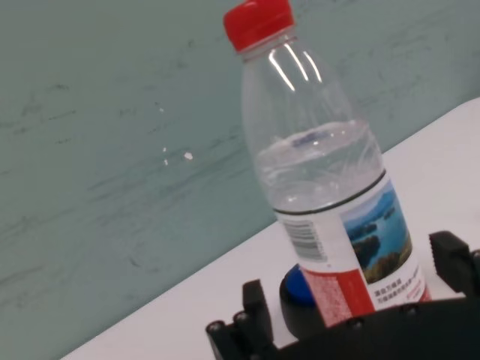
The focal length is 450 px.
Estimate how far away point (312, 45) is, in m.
0.565
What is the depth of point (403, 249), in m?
0.230
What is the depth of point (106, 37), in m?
0.452
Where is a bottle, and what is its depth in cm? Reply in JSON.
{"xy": [324, 179], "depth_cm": 21.6}
